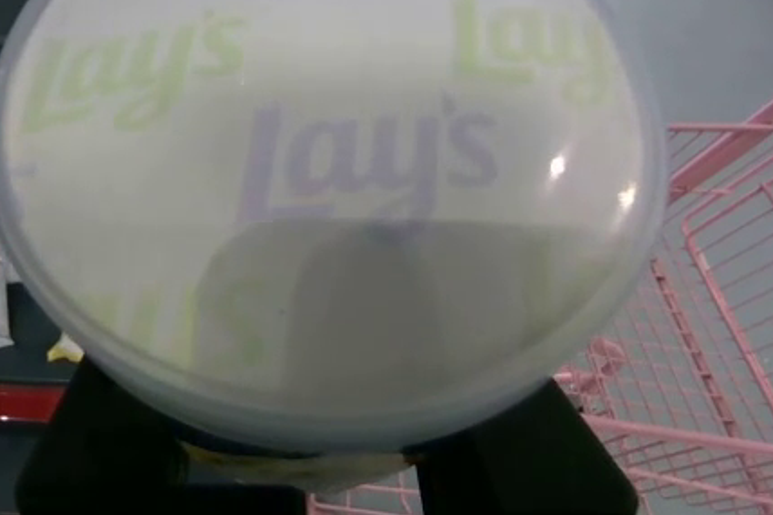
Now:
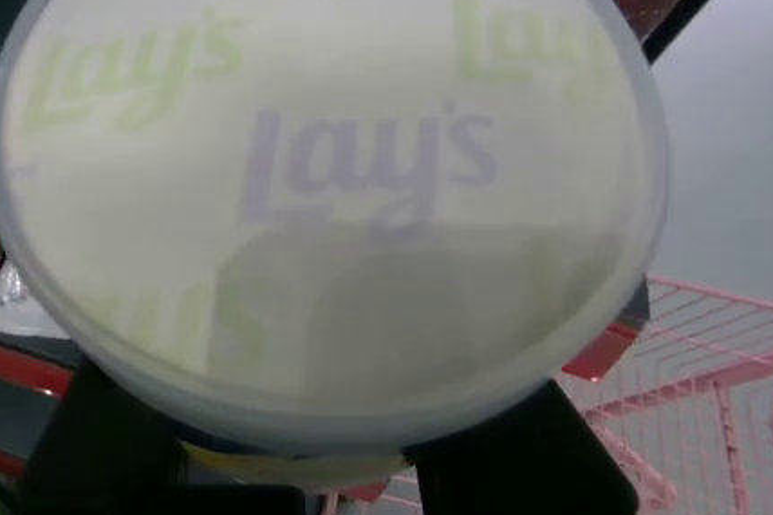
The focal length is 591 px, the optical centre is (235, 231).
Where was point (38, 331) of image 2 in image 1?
out of view
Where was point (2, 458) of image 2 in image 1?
out of view
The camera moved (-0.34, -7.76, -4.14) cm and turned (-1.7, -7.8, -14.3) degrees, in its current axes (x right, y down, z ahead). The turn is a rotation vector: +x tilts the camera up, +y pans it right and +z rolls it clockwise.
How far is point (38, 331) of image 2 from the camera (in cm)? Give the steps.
Same point in image 1: out of view, so can't triangulate
Depth by eye: about 69.6 cm
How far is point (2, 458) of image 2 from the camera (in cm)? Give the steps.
Same point in image 1: out of view, so can't triangulate
Depth by eye: about 100.9 cm
